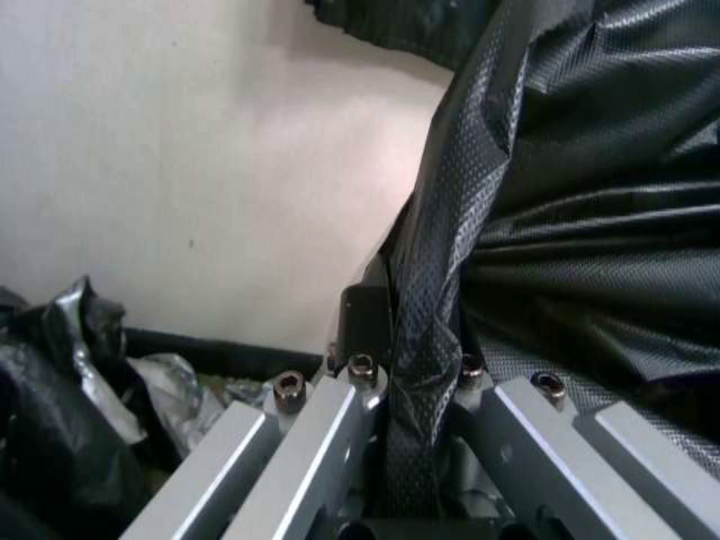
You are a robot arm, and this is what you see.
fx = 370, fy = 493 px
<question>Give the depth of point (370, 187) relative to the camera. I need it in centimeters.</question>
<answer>Approx. 39.8 cm.</answer>
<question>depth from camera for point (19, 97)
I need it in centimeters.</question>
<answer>Approx. 30.1 cm.</answer>
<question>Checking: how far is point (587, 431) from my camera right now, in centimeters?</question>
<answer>Approx. 8.4 cm.</answer>
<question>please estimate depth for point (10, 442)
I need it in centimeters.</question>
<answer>Approx. 26.5 cm.</answer>
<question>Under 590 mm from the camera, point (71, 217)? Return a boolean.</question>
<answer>True</answer>
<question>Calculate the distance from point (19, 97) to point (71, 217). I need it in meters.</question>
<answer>Approx. 0.092 m.</answer>
